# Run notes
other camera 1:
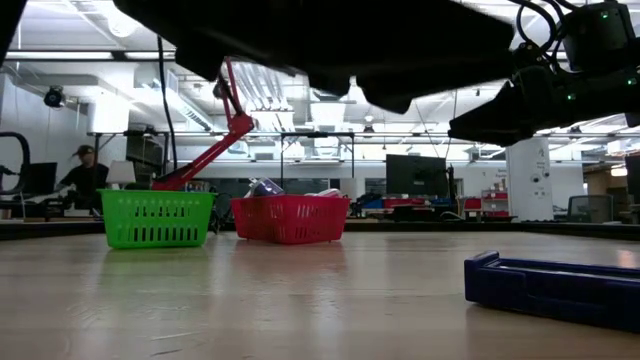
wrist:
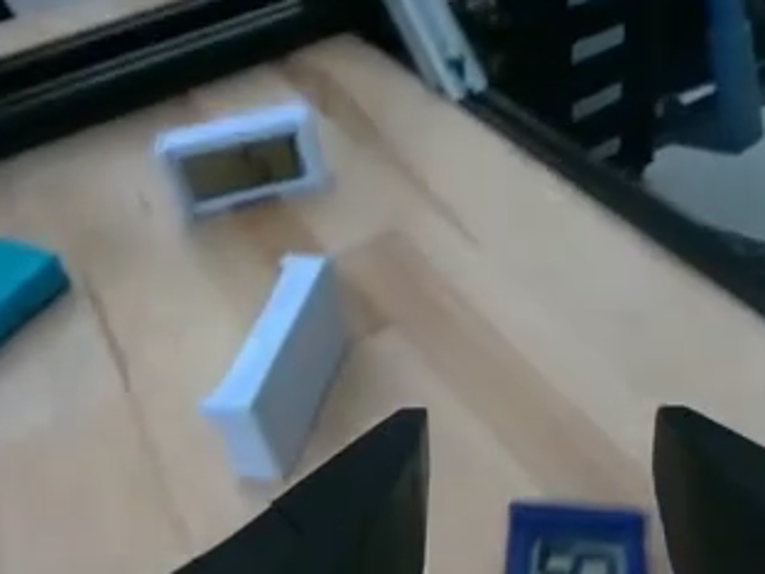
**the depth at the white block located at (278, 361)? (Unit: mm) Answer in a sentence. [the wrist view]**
The white block located at (278, 361) sits about 219 millimeters away.

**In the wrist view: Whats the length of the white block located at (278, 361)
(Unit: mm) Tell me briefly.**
Roughly 63 millimeters at its longest.

